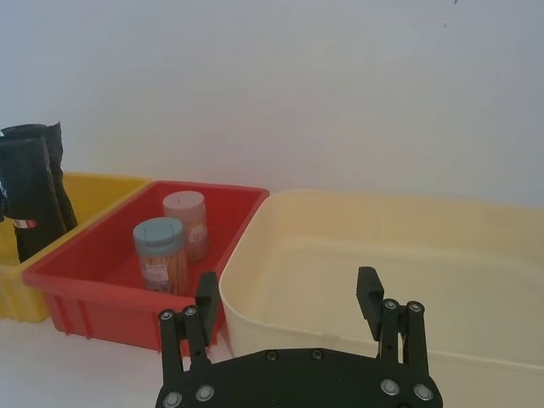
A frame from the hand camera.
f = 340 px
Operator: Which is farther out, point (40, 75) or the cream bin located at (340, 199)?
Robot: point (40, 75)
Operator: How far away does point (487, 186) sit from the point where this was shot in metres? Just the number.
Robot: 0.487
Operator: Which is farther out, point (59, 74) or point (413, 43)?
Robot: point (59, 74)
